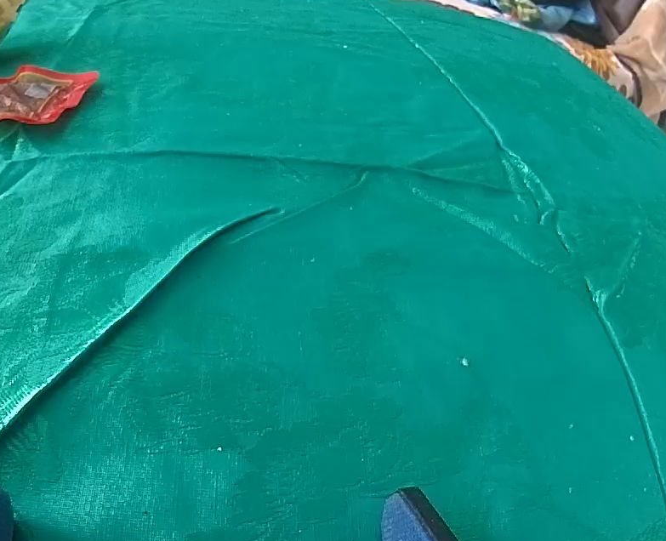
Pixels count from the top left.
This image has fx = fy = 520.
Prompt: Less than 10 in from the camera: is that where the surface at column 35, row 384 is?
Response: Yes

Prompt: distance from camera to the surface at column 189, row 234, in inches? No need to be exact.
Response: Approximately 7 in

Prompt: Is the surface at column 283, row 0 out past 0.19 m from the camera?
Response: Yes

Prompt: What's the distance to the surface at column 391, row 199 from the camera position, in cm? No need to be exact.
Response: Approximately 21 cm

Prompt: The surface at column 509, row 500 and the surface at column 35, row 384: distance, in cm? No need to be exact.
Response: Approximately 13 cm

